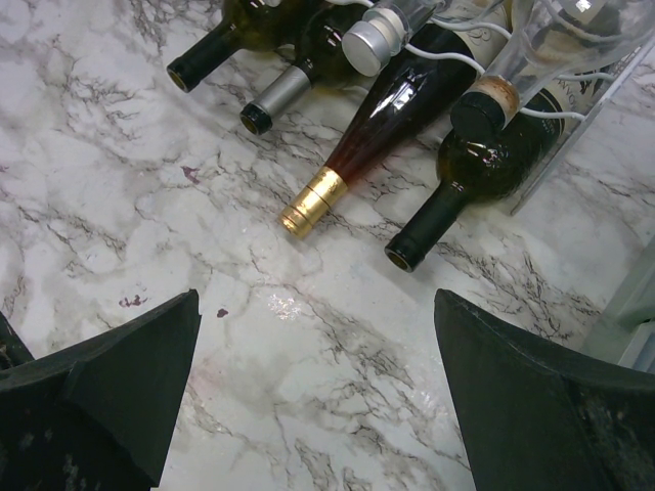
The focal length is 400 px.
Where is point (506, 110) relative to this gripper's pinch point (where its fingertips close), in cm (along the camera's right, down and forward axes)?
(9.9, -9.2, 6.2)

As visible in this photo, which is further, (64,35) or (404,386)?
(64,35)

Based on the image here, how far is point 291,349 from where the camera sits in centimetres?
33.4

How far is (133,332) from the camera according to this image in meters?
0.102

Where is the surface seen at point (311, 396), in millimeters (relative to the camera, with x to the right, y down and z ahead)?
(-15, 118, 320)

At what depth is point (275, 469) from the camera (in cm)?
30.3

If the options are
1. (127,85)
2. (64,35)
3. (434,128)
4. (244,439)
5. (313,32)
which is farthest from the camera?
(64,35)

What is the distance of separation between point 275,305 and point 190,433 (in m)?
0.120

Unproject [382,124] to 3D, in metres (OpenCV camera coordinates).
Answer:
(0.045, -0.108, 0.348)

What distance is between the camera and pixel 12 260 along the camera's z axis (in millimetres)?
374

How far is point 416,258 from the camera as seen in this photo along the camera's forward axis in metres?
0.304

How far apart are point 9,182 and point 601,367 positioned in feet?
1.678

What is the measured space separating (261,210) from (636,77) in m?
0.414

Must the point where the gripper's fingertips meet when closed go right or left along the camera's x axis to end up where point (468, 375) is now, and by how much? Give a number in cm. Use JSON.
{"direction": "right", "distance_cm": 4.4}

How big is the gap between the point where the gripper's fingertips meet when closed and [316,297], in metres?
0.201

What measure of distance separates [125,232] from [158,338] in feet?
1.003

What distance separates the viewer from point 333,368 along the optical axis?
12.86 inches

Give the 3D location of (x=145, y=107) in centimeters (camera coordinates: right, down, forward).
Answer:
(-20.0, -15.2, 43.1)

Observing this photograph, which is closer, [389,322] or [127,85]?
[389,322]

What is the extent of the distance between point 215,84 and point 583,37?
34.9cm

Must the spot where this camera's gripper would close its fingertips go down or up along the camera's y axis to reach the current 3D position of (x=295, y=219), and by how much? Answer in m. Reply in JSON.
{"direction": "up", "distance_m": 0.044}

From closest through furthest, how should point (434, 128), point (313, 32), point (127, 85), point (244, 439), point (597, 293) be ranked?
point (244, 439), point (597, 293), point (313, 32), point (434, 128), point (127, 85)

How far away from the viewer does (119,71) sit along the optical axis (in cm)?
45.2

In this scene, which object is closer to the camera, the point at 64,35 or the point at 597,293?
the point at 597,293

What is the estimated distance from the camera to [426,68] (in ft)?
1.150

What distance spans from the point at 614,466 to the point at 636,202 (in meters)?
0.398

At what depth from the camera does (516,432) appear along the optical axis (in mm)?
83
